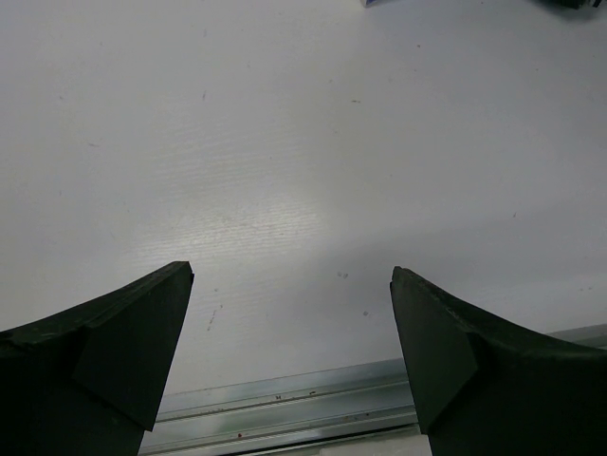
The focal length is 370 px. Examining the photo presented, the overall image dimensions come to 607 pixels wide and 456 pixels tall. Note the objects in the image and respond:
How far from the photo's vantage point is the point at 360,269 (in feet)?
1.11

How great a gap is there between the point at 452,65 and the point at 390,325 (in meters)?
0.25

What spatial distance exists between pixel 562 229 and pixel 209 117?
0.34 meters

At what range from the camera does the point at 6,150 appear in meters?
0.36

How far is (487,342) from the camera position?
0.07 metres

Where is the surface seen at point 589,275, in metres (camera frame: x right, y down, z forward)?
(0.257, 0.040, 0.331)

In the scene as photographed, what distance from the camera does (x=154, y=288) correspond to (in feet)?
0.38

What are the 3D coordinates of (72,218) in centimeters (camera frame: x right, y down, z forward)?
(-22.1, -1.2, 35.3)

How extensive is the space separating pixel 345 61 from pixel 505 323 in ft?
1.03

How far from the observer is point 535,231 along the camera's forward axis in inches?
13.15

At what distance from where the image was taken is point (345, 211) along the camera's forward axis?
0.34 m

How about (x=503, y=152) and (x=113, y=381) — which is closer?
(x=113, y=381)

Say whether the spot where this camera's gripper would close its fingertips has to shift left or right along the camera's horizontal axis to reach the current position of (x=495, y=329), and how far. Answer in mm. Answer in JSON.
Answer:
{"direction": "right", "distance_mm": 49}

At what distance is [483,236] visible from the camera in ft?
1.10

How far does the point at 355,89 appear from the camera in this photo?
0.34 m

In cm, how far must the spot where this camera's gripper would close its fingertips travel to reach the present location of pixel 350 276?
19.8

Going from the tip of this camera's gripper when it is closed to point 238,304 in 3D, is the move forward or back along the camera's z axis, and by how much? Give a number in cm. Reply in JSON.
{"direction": "forward", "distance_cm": 19.5}

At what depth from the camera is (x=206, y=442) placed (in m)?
0.34

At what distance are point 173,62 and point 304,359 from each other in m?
0.31

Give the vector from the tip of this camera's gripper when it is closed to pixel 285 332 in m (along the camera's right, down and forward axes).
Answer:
(-0.011, 0.076, 0.192)

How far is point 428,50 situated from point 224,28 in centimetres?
19.3

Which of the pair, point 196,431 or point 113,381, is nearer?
point 113,381

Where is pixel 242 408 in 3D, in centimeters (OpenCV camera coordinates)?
(-5.7, 16.4, 34.3)

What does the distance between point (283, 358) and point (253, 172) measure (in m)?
0.17
